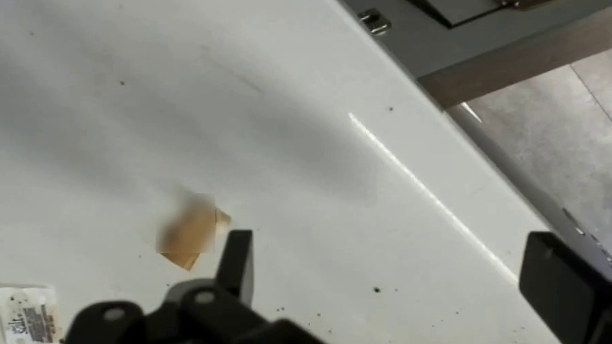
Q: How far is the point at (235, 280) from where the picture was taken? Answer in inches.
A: 4.9 in.
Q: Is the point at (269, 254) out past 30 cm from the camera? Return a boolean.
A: False
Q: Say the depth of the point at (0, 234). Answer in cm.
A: 20.3 cm.
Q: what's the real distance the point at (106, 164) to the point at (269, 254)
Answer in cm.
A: 7.6 cm.
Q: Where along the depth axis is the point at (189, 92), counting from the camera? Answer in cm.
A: 18.1 cm.
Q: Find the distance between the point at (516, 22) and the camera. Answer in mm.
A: 242 mm.
